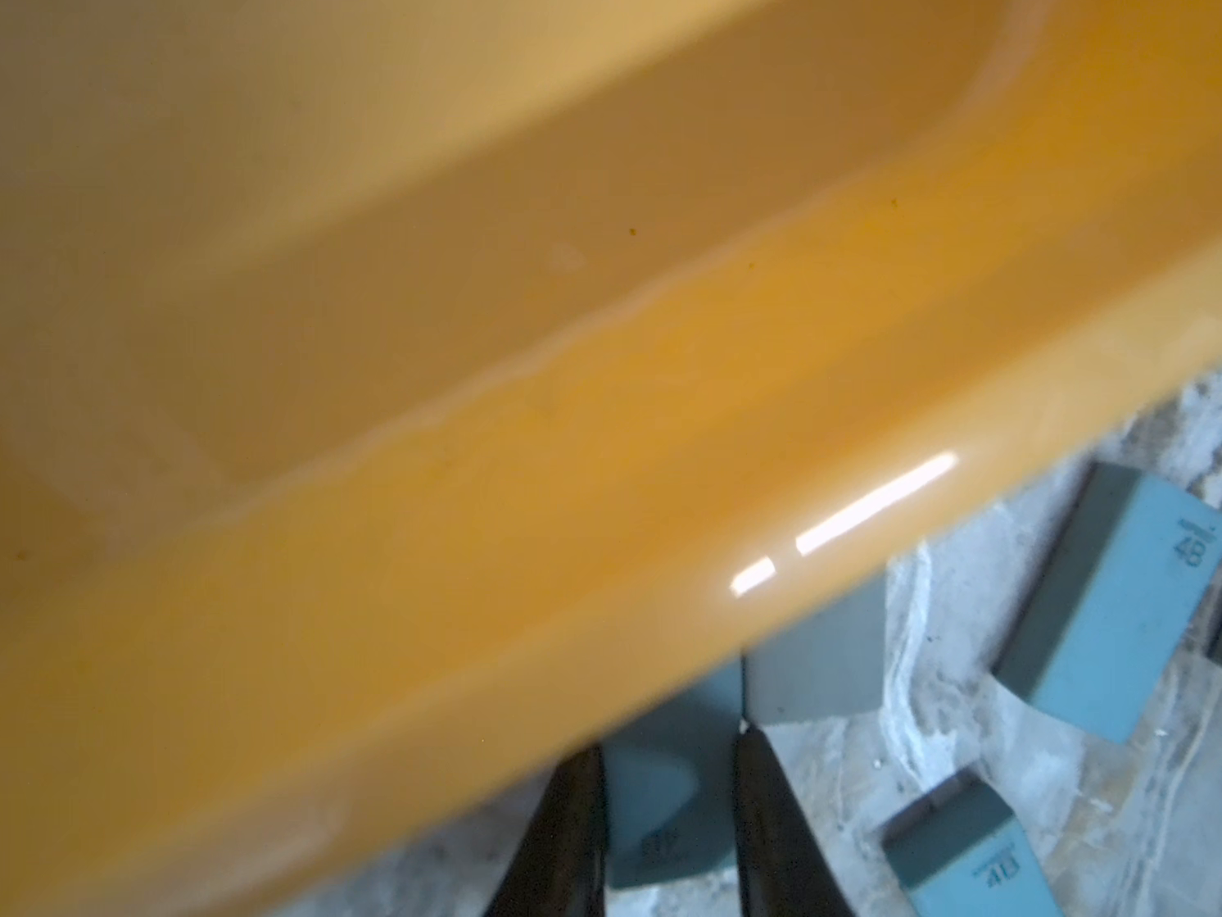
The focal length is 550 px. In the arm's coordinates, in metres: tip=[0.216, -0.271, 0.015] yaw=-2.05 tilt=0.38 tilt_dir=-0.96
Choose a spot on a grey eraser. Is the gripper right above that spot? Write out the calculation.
Grey eraser: at (815, 673)
Going straight down, the gripper lands at: (673, 758)
Offset right in the picture ≈ 0.022 m
Offset up in the picture ≈ 0.017 m
Picture right, in the arm's axes = (cos(yaw), sin(yaw)) = (cos(-2.05), sin(-2.05)) = (-0.461, -0.887)
Picture up, in the arm's axes = (-sin(yaw), cos(yaw)) = (0.887, -0.461)
Move = offset right × picture right + offset up × picture up = 0.022 × (-0.461, -0.887) + 0.017 × (0.887, -0.461) = (0.005, -0.027) m
New position = tip + move = (0.216, -0.271) + (0.005, -0.027) = (0.221, -0.298) m
Distance to move = √(0.005² + (-0.027)²) = 0.027 m
Lined up (within 0.02 m)? 0.027 ≥ 0.02, so no
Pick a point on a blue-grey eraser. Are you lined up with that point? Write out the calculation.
Blue-grey eraser: at (1142, 542)
Going straight down, the gripper lands at: (673, 758)
Offset right in the picture ≈ 0.082 m
Offset up in the picture ≈ 0.033 m
Picture right, in the arm's axes = (cos(yaw), sin(yaw)) = (cos(-2.05), sin(-2.05)) = (-0.461, -0.887)
Picture up, in the arm's axes = (-sin(yaw), cos(yaw)) = (0.887, -0.461)
Move = offset right × picture right + offset up × picture up = 0.082 × (-0.461, -0.887) + 0.033 × (0.887, -0.461) = (-0.009, -0.088) m
New position = tip + move = (0.216, -0.271) + (-0.009, -0.088) = (0.207, -0.359) m
Distance to move = √((-0.009)² + (-0.088)²) = 0.088 m
Lined up (within 0.02 m)? 0.088 ≥ 0.02, so no
